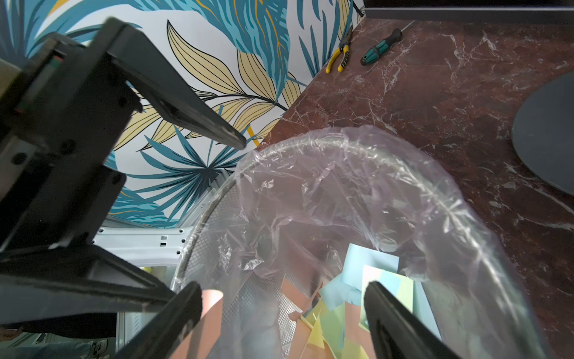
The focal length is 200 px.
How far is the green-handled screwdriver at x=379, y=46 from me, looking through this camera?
0.481 m.
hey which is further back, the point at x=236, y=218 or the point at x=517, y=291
The point at x=236, y=218.
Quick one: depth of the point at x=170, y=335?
0.070 m.
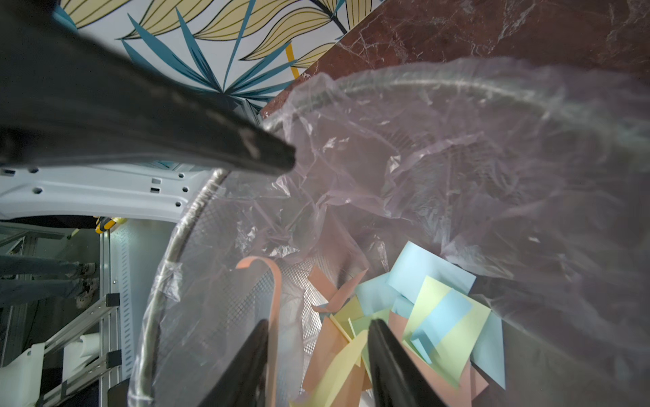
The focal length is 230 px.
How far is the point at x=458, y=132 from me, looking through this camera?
0.108 m.
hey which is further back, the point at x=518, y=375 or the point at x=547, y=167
The point at x=518, y=375.
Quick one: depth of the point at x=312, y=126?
0.128 m.
